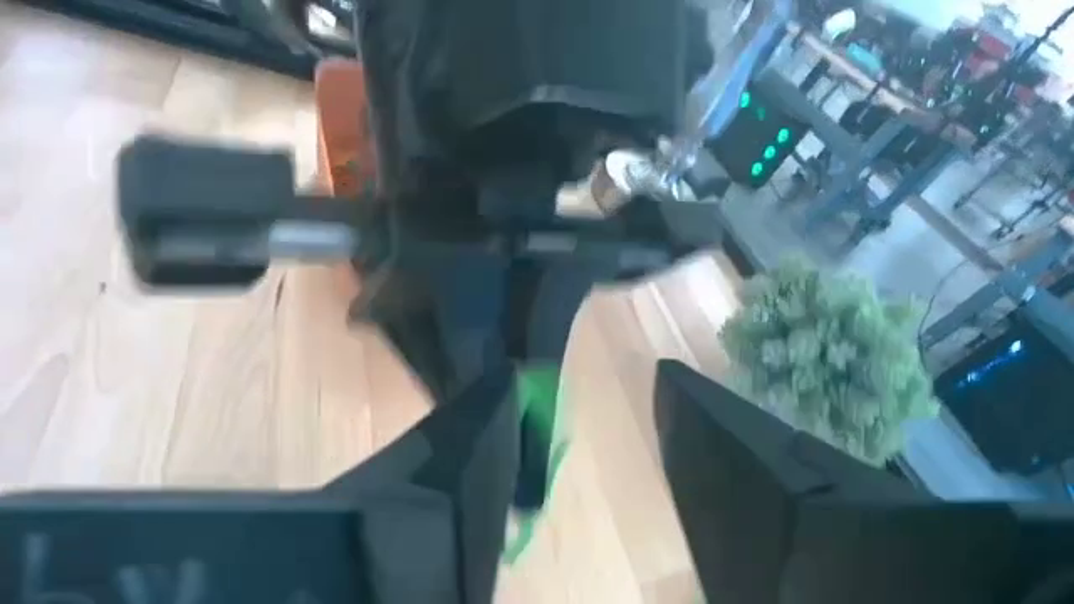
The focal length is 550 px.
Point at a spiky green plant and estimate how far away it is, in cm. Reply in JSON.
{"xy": [818, 341], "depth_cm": 35.4}
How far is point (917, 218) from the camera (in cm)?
326.3
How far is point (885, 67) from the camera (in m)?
3.28
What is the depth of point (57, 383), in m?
0.25
